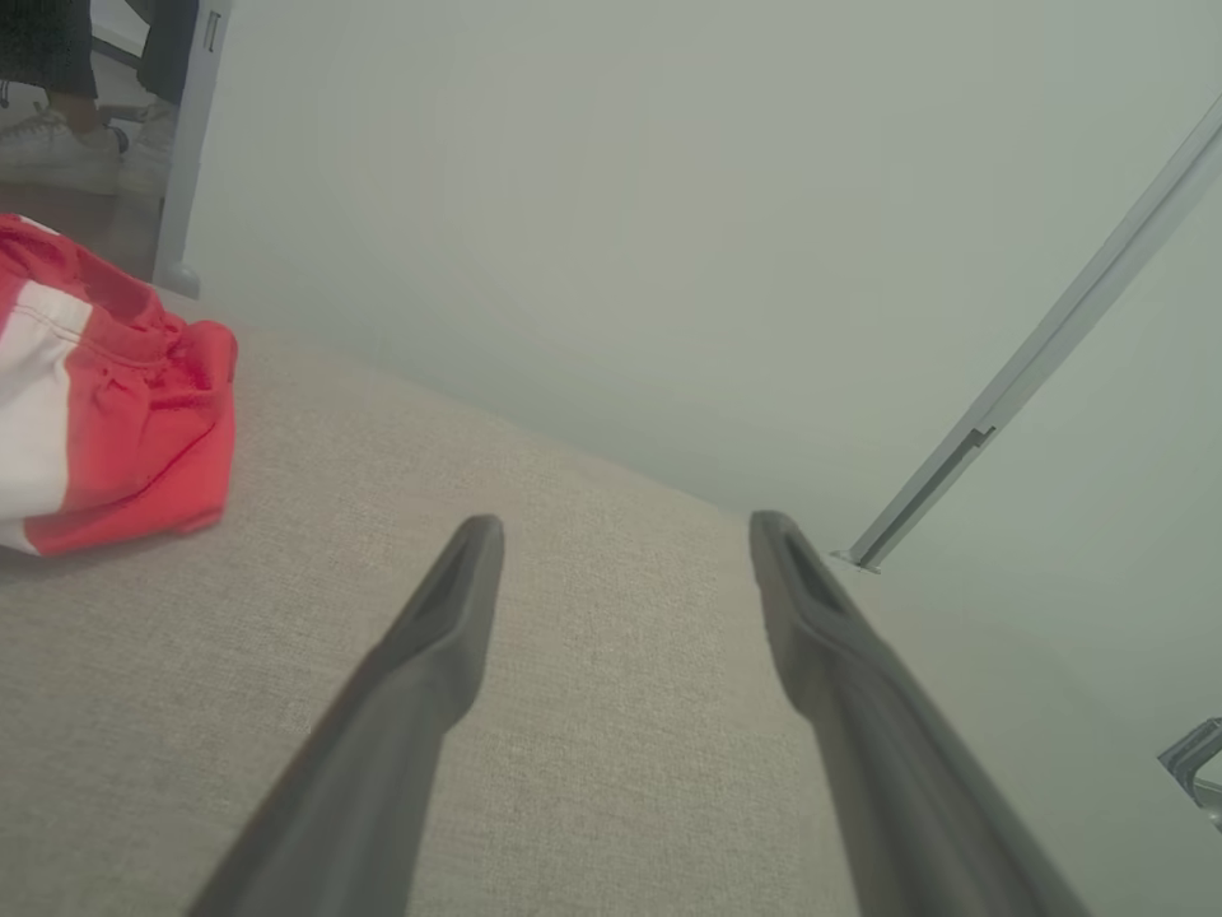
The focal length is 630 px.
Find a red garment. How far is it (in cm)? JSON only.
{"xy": [28, 409], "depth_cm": 20.3}
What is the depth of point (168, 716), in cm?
20.3
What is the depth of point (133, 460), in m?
0.234
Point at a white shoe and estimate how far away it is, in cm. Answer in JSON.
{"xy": [33, 154], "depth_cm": 120.1}
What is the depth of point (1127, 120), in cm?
67.7
